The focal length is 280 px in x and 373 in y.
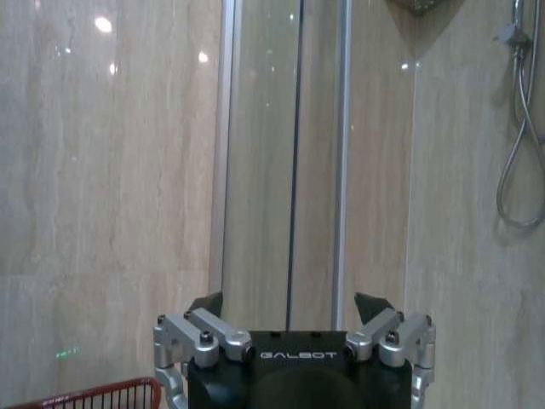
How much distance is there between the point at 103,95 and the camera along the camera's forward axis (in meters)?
0.67

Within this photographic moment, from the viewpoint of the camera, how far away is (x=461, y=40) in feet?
3.40

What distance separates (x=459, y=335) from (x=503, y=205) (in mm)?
357

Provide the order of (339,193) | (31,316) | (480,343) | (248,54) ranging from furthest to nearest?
(480,343), (248,54), (31,316), (339,193)

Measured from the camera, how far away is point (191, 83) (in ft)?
2.49

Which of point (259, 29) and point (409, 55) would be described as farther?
point (409, 55)

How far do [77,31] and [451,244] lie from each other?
1228 mm

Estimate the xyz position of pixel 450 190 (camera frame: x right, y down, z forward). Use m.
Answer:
(0.649, -0.049, 1.023)

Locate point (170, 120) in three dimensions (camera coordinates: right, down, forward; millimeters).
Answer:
(-278, -175, 737)

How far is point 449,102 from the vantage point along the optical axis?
3.466 ft

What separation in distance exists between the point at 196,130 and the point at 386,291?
85.6 centimetres

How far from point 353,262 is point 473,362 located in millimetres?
450

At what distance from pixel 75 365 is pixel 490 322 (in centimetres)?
118.7

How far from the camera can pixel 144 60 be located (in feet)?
2.32

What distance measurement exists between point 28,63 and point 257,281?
2.196 feet

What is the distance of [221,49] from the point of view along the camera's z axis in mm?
786

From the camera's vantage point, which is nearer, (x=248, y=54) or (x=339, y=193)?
(x=339, y=193)

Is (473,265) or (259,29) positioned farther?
(473,265)

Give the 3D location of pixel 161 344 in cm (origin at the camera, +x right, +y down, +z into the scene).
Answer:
(-6.2, 5.5, 14.9)

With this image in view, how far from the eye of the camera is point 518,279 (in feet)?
2.75

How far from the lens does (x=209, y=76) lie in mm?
779

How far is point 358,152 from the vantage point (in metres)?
1.05

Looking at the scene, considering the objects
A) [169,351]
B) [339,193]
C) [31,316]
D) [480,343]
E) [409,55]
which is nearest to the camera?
[169,351]
